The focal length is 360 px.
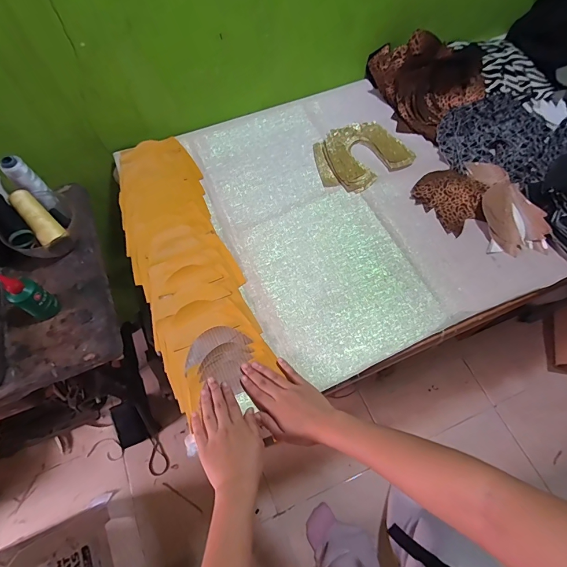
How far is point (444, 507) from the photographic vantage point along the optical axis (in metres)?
0.339

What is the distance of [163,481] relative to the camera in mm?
1143

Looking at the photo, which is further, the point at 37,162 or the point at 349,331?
the point at 37,162

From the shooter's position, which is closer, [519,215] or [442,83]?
[519,215]

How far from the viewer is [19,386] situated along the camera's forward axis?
54.6 centimetres

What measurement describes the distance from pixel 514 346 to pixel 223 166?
3.995 feet

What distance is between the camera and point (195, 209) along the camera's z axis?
2.235ft

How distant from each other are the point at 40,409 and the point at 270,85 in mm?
1248

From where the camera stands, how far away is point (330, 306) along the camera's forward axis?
1.963ft

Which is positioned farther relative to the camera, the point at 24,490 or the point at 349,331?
the point at 24,490

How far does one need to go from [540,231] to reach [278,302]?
487mm

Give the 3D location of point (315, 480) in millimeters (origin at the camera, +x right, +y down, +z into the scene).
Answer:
(102, 635, 1145)

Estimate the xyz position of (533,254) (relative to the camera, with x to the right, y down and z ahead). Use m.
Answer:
(0.444, -0.052, 0.632)

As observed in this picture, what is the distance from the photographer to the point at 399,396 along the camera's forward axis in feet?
4.064

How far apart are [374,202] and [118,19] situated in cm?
52.4

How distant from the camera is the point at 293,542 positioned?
107.5 centimetres

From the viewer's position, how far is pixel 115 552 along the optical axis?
1050 millimetres

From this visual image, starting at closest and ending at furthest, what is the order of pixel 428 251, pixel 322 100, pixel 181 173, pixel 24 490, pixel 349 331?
pixel 349 331 < pixel 428 251 < pixel 181 173 < pixel 322 100 < pixel 24 490

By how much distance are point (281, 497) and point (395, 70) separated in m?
1.224

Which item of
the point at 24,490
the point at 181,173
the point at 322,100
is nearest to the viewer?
the point at 181,173

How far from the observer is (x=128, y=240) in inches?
24.91

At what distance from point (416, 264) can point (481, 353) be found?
86.3 cm

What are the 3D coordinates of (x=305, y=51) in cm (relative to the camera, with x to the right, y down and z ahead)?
(4.7, -48.6, 74.3)
